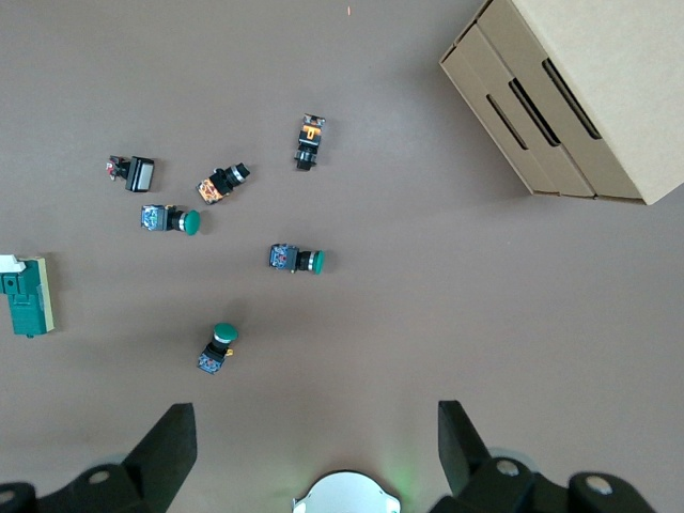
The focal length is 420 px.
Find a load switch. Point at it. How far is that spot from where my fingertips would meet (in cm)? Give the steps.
Where the fingertips would meet: pixel (317, 408), depth ≈ 16.4 cm
Load switch: pixel (24, 298), depth ≈ 62.7 cm
Forward = object depth − fingertip depth = 62.7 − 16.4 = 46.3 cm
Right of the fingertips ≈ -48.0 cm
Down from the fingertips ≈ 0.2 cm
Straight-line distance = √(forward² + right² + down²) = √(46.3² + (-48.0)² + 0.2²) = 66.7 cm
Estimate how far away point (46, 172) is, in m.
0.625
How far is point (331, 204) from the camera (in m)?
0.631
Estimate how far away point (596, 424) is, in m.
0.700
